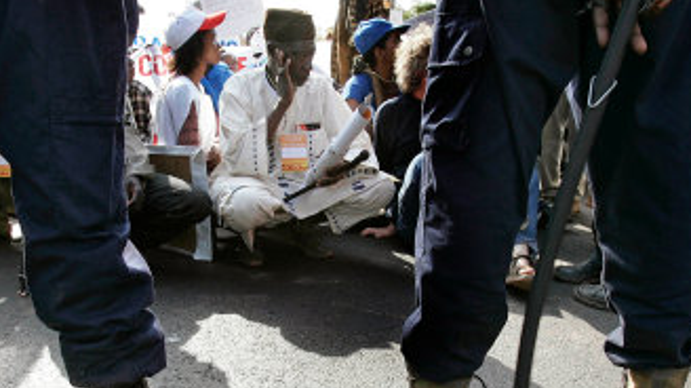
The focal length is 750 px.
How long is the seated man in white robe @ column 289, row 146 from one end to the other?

I'd say 0.91 m.

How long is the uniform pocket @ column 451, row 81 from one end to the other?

I'd say 0.21 m.

